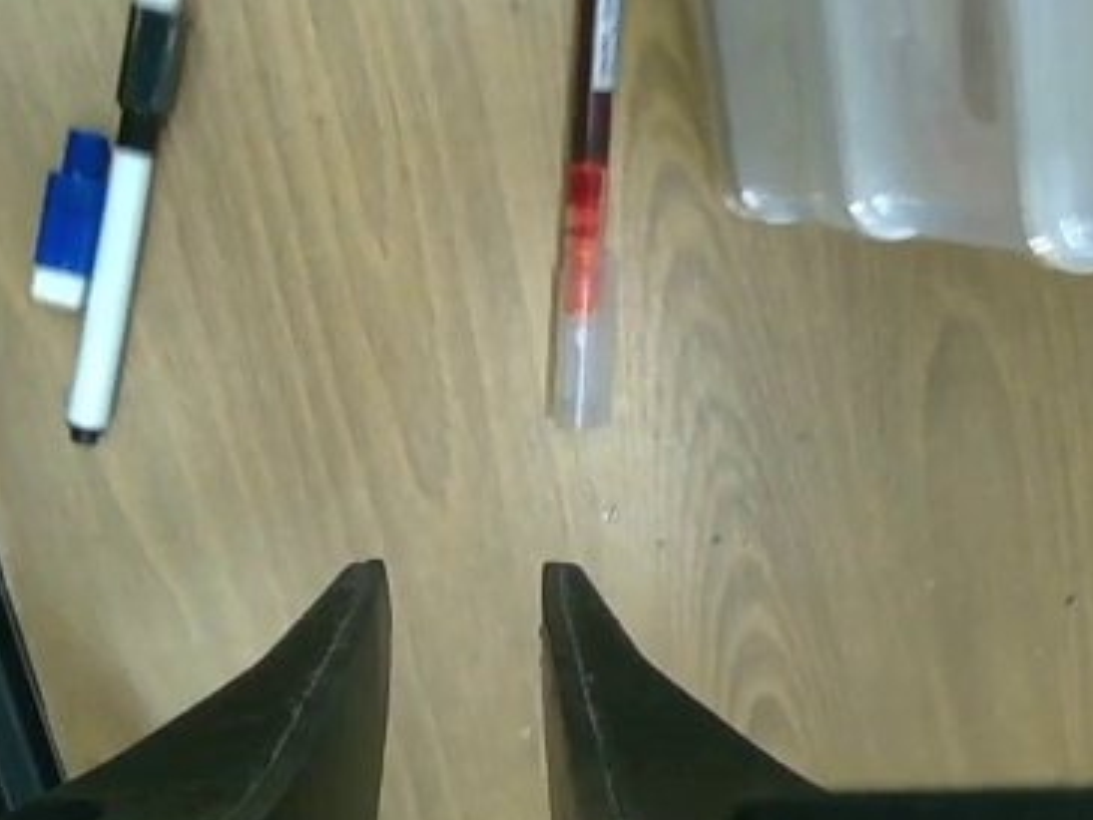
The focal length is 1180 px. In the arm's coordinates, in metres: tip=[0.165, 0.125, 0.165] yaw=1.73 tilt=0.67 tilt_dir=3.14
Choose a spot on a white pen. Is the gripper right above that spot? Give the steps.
White pen: at (154, 37)
Where the gripper would land: (412, 386)
Offset right in the image ≈ -0.055 m
Offset up in the image ≈ 0.084 m
Image right, in the arm's axes = (cos(yaw), sin(yaw)) = (cos(1.73), sin(1.73)) = (-0.159, 0.987)
Image up, in the arm's axes = (-sin(yaw), cos(yaw)) = (-0.987, -0.159)
Move = offset right · image right + offset up · image up = -0.055 · (-0.159, 0.987) + 0.084 · (-0.987, -0.159) = (-0.074, -0.068) m
Goal = tip + move = (0.165, 0.125) + (-0.074, -0.068) = (0.091, 0.057) m
Length of the move = √((-0.074)² + (-0.068)²) = 0.100 m
Lined up (within 0.02 m)? 0.100 ≥ 0.02, so no
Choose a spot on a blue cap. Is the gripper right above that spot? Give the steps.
Blue cap: at (73, 190)
Where the gripper would land: (412, 386)
Offset right in the image ≈ -0.076 m
Offset up in the image ≈ 0.051 m
Image right, in the arm's axes = (cos(yaw), sin(yaw)) = (cos(1.73), sin(1.73)) = (-0.159, 0.987)
Image up, in the arm's axes = (-sin(yaw), cos(yaw)) = (-0.987, -0.159)
Move = offset right · image right + offset up · image up = -0.076 · (-0.159, 0.987) + 0.051 · (-0.987, -0.159) = (-0.038, -0.083) m
Goal = tip + move = (0.165, 0.125) + (-0.038, -0.083) = (0.127, 0.042) m
Length of the move = √((-0.038)² + (-0.083)²) = 0.091 m
Lined up (within 0.02 m)? 0.091 ≥ 0.02, so no
